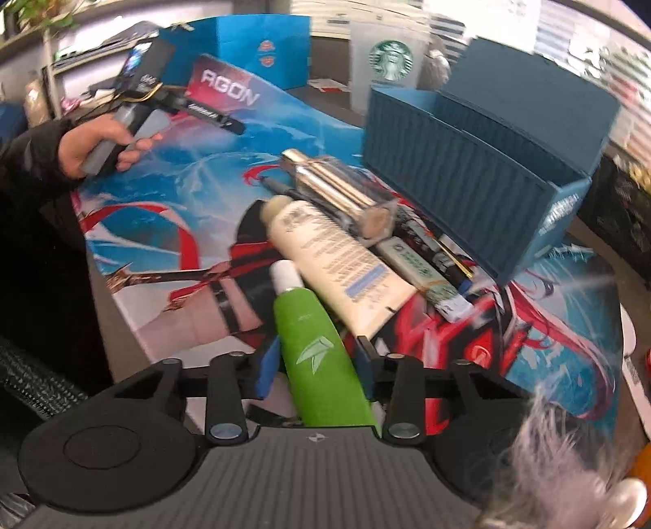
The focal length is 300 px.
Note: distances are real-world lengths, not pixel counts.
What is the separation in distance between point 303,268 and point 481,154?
16.1 centimetres

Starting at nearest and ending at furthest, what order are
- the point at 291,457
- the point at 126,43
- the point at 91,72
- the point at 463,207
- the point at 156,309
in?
the point at 291,457
the point at 156,309
the point at 463,207
the point at 126,43
the point at 91,72

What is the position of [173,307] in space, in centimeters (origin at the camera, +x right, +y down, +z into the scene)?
(-9.5, 2.5, 19.1)

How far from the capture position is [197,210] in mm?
268

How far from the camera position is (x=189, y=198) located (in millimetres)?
282

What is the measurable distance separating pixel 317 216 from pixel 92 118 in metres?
0.766

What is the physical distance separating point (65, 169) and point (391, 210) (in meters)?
0.375

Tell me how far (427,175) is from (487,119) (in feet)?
0.397

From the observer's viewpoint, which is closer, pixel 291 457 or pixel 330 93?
pixel 291 457

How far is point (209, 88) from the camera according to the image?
1.640ft

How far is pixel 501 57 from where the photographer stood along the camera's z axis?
239mm

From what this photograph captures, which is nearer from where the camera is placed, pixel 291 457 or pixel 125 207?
pixel 291 457

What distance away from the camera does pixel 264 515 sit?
35 millimetres

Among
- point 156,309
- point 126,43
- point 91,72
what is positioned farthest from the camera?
point 91,72

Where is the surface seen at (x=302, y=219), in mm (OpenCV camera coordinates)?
(-8, -35, 206)

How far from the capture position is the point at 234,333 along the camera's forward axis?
0.591ft

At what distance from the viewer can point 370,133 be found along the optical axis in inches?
12.14

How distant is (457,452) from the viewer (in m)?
0.047

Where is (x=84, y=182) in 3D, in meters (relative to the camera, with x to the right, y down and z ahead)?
(-0.312, -0.120, 0.315)

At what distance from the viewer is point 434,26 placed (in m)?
1.040

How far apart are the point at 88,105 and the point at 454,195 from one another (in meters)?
1.084

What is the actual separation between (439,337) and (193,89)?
0.622 meters

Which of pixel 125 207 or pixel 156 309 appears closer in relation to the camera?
pixel 156 309
